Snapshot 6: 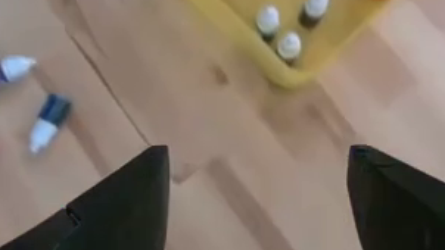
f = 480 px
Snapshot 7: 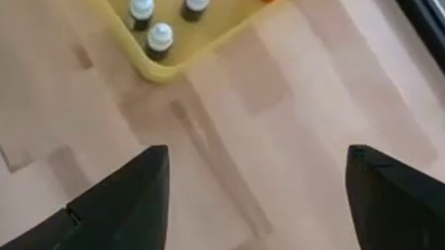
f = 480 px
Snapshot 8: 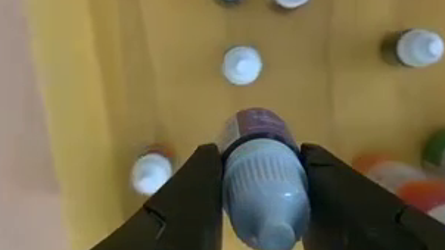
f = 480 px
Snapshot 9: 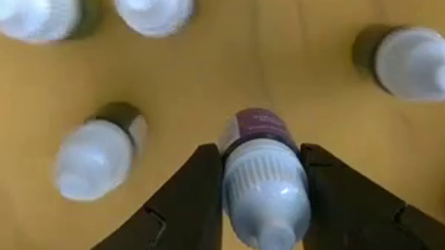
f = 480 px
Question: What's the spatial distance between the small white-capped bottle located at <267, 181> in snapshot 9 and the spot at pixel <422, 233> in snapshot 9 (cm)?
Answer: 2.7 centimeters.

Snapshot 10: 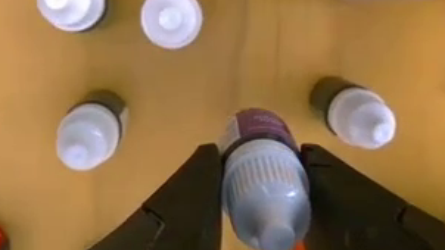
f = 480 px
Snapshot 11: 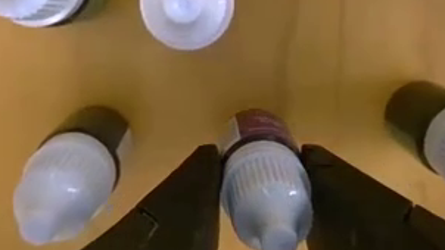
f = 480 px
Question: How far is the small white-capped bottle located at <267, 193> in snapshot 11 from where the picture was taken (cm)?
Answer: 8.5 centimeters.

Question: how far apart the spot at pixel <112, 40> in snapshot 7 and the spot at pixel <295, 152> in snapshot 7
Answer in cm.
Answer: 17.0 centimeters.

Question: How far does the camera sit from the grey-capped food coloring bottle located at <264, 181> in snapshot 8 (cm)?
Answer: 8.7 centimeters.

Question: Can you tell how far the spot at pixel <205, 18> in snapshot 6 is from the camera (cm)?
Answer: 41.8 centimeters.

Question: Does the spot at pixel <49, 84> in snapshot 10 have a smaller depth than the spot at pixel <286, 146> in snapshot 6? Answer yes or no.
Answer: Yes.

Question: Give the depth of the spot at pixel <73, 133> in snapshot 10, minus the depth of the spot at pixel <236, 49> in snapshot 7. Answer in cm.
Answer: -26.1 centimeters.

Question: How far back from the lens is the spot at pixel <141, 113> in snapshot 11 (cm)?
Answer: 12.7 centimeters.

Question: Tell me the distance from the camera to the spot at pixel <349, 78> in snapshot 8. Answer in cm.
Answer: 25.8 centimeters.

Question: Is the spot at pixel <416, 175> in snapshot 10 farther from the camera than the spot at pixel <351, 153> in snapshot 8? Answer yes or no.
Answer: No.

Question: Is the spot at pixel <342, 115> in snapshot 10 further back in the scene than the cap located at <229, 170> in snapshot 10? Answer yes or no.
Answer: Yes.

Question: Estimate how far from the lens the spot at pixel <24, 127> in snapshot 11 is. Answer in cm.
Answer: 12.7 centimeters.

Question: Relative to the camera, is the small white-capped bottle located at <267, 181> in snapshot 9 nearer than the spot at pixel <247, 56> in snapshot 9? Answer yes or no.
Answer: Yes.

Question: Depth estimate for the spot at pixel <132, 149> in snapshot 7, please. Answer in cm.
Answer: 36.0 centimeters.

